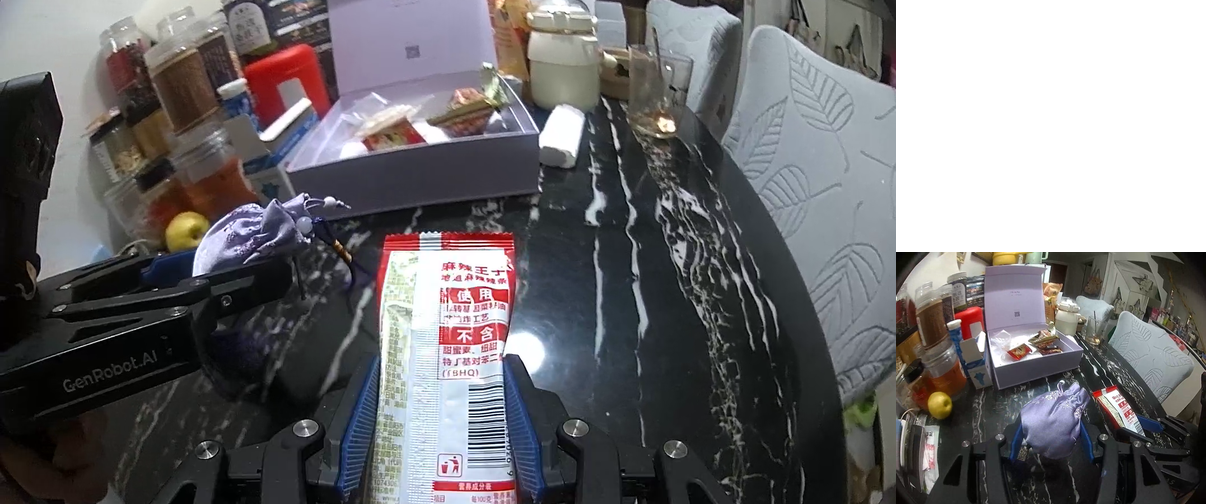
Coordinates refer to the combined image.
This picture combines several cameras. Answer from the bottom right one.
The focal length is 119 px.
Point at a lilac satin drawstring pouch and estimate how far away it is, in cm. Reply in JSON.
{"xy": [1053, 423], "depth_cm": 8.6}
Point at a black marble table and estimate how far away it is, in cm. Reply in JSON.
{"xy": [1004, 407], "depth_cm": 21.2}
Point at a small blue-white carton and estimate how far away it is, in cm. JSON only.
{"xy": [977, 361], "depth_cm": 19.0}
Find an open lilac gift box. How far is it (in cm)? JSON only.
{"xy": [1035, 361], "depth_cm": 24.0}
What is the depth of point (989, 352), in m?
0.296
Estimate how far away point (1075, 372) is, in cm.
31.2
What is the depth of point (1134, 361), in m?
0.435
